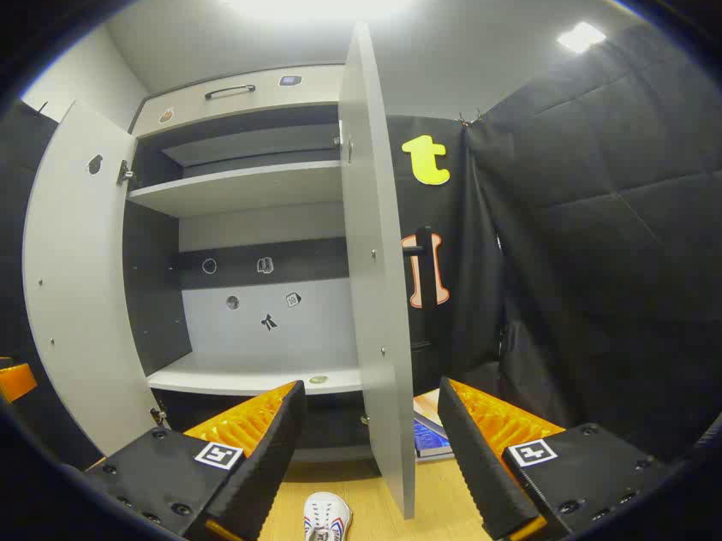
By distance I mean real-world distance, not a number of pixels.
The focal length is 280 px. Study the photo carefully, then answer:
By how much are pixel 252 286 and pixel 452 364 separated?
836 millimetres

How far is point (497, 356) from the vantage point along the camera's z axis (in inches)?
39.40

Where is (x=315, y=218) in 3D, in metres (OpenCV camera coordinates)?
(-0.123, -0.158, 0.721)

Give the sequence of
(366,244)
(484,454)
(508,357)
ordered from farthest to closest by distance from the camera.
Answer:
(508,357) → (366,244) → (484,454)

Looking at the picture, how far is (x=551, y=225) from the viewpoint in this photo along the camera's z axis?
0.698 meters

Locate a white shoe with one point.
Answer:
[325,526]

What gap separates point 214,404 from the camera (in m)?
0.633

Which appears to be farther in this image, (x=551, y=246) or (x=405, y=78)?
(x=405, y=78)

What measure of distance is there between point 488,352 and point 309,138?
1087 millimetres

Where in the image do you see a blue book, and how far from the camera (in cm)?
(432,438), 56.2 cm

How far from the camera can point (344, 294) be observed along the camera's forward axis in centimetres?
72.3

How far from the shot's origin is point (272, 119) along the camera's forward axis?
1.686ft

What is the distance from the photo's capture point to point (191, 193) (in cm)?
48.9

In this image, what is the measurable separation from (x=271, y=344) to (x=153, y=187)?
0.531 metres

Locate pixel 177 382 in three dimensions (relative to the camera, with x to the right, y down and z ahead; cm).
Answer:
(-36.2, 24.8, 40.7)

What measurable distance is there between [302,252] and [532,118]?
3.031 feet

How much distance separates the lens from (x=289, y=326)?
0.697 meters

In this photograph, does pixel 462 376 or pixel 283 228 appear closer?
pixel 283 228

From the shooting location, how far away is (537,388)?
809 mm

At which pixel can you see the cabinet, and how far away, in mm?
(250,186), 518 mm
